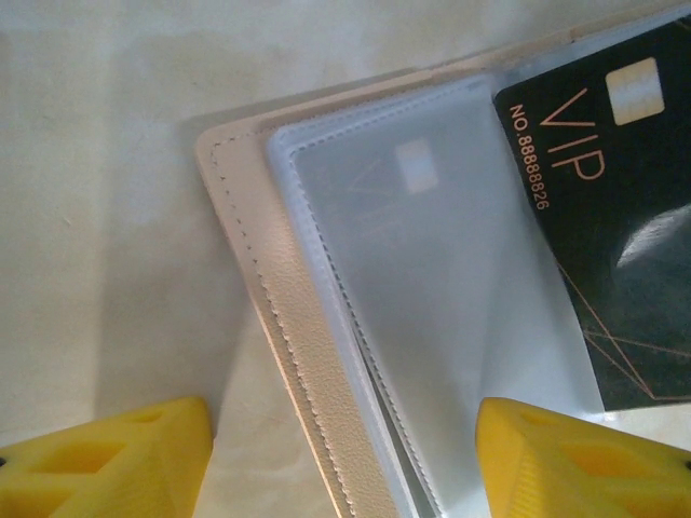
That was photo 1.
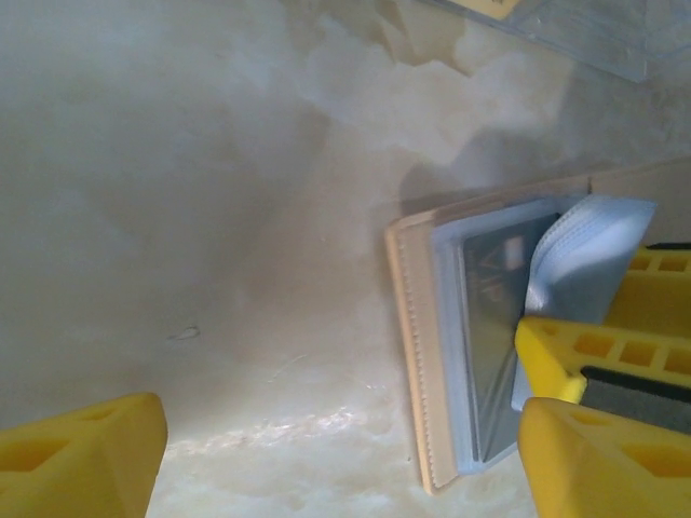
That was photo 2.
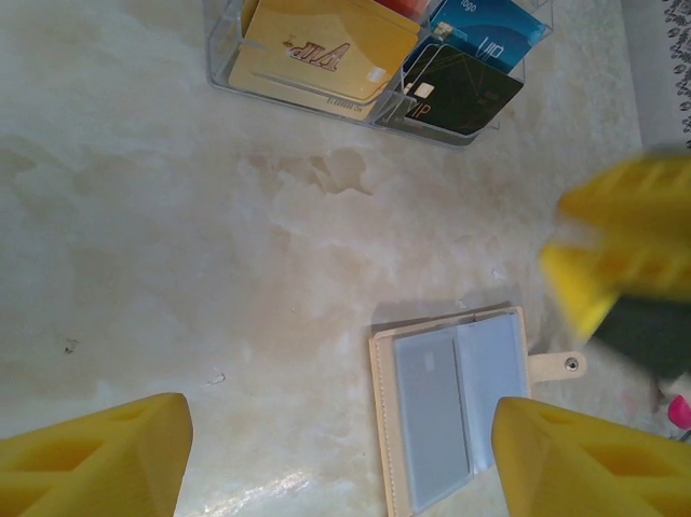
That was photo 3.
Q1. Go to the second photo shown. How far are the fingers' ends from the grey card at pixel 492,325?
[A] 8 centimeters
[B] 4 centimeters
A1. A

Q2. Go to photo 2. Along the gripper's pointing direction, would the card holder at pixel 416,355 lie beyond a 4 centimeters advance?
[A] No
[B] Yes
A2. B

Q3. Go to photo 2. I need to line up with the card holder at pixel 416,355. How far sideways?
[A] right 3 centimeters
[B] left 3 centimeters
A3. A

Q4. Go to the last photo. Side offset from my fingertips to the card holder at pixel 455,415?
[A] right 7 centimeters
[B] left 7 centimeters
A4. A

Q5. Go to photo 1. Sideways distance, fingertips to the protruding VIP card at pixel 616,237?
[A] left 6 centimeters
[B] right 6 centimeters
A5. B

